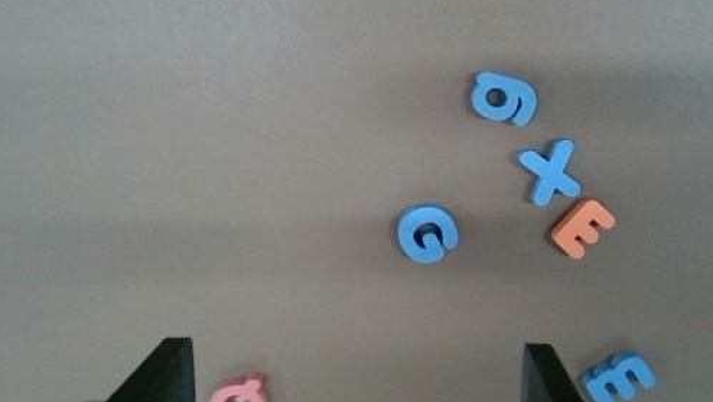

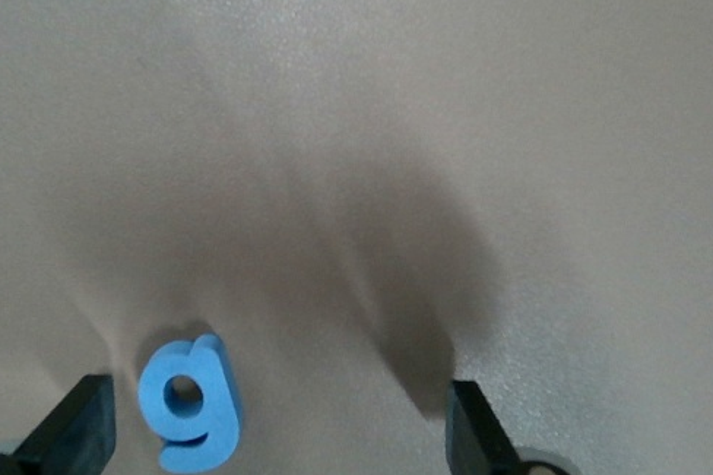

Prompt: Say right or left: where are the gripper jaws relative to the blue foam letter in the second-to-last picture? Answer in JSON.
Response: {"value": "left"}

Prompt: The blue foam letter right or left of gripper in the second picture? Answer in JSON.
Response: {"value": "left"}

